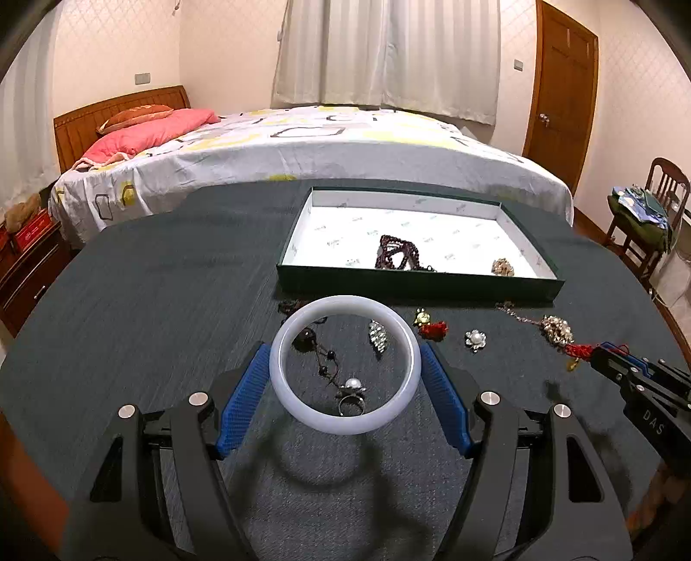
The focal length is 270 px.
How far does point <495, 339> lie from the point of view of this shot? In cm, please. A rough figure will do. It's roughly 22 centimetres from the lens.
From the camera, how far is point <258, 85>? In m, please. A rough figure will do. Maybe 1.57 metres.
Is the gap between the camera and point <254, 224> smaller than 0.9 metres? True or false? true
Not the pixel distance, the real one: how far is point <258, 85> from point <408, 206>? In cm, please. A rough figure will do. 195 centimetres
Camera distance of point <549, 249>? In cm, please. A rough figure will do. 36 centimetres or so.
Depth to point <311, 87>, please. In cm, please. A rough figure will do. It's 155 centimetres away.
